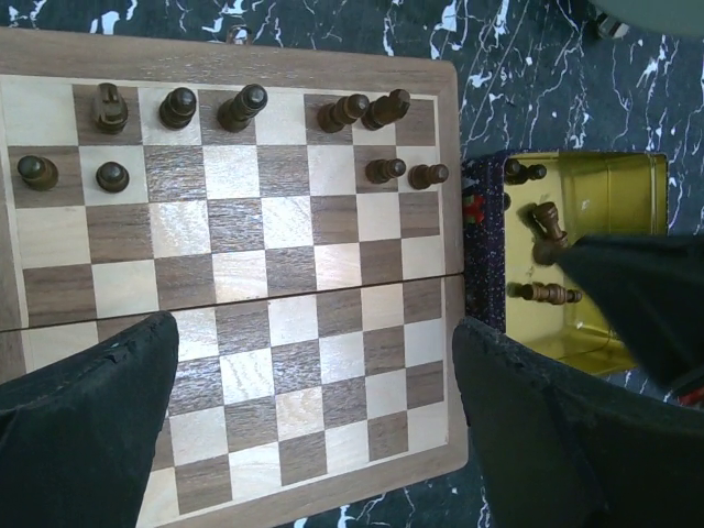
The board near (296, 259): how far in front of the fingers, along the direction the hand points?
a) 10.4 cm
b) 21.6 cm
a) 10.4 cm
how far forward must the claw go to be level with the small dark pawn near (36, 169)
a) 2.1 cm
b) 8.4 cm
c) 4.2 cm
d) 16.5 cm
b) 8.4 cm
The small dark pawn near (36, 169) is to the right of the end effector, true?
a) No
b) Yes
a) No
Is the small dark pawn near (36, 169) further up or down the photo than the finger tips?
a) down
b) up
b) up
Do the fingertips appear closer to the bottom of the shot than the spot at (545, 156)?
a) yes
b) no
a) yes
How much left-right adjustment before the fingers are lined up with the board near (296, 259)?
Left by 1.3 cm.
